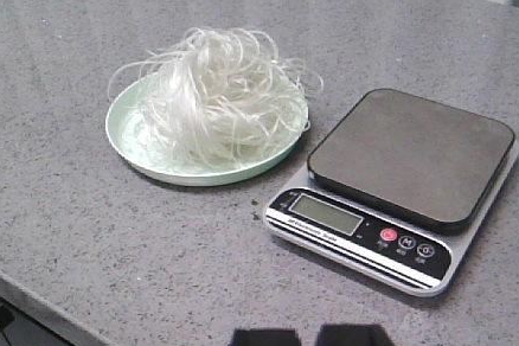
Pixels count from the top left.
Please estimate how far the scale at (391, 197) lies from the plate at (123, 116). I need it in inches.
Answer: Best guess: 10.6in.
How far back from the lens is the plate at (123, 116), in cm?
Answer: 54.8cm from the camera.
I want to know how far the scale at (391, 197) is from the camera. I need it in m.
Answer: Approximately 0.434m.
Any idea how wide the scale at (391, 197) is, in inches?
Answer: Approximately 5.5in.
